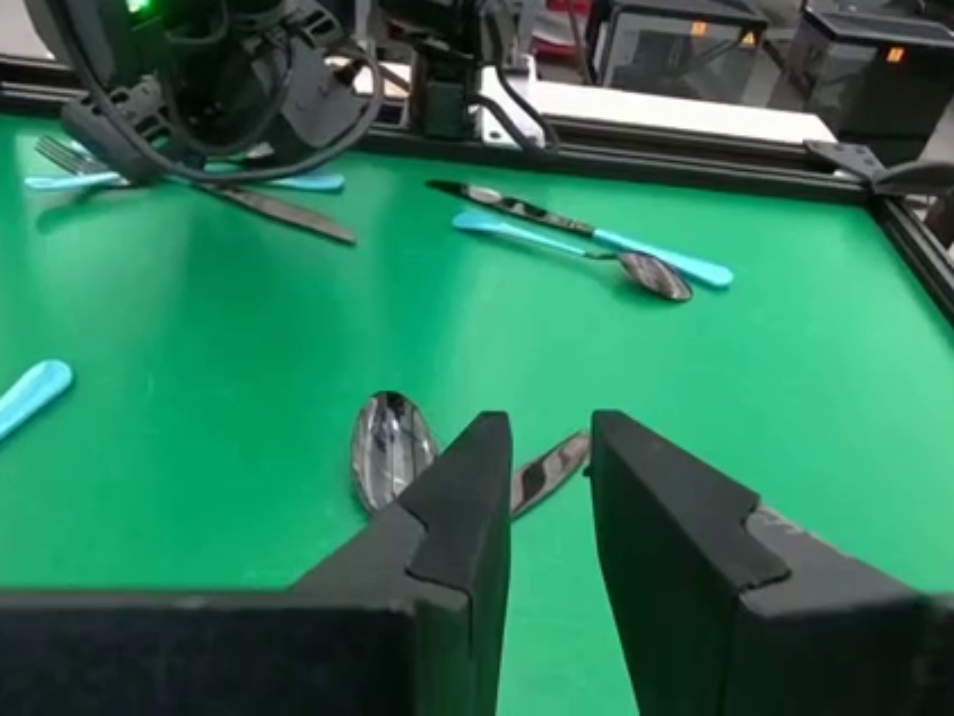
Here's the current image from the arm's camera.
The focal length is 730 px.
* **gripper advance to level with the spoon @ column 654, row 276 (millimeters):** 359
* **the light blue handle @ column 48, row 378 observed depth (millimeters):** 358
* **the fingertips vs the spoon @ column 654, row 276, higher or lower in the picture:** lower
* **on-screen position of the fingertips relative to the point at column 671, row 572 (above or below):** above
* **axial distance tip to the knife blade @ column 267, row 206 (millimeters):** 397
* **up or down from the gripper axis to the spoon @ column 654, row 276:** down
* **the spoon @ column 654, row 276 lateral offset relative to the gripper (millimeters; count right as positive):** +101
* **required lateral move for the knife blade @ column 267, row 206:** left
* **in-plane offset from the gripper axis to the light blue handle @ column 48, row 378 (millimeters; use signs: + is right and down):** [-225, +100]
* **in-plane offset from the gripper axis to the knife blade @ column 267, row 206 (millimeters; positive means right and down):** [-158, +52]
